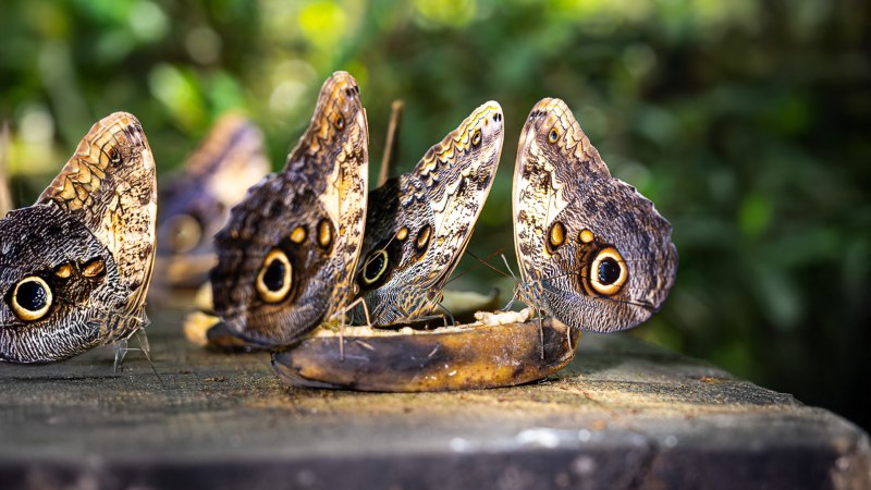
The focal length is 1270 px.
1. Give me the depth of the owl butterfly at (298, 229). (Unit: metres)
0.515 m
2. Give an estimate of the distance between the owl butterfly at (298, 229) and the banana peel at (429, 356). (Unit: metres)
0.074 m
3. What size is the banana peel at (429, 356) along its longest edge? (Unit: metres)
0.121 m
